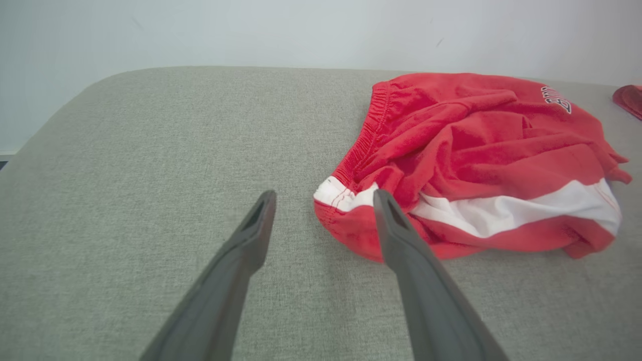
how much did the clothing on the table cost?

can't tell from the photo

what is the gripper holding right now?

nothing, it looks empty

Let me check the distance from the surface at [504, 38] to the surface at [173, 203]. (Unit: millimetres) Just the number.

696

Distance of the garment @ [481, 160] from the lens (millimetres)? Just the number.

187

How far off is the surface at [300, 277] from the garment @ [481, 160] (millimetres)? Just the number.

161

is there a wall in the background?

yes, there is

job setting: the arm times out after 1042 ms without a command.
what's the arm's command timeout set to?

1042 ms

